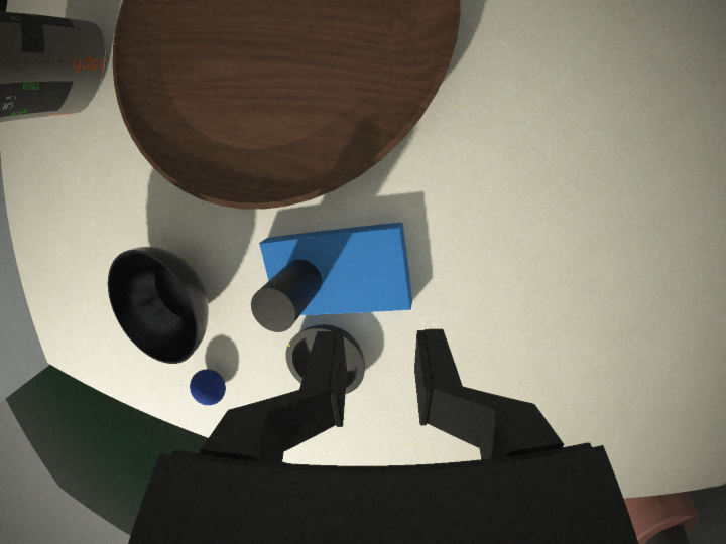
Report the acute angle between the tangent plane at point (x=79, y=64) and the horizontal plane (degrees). 90
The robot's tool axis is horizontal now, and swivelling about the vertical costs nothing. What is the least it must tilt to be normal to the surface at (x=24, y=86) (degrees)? 0
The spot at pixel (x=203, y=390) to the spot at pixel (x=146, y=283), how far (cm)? 8.7
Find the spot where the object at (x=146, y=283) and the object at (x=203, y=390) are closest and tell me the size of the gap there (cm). 2.6
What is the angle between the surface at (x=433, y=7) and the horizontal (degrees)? 25
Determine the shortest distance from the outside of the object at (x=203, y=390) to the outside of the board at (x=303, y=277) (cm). 8.2
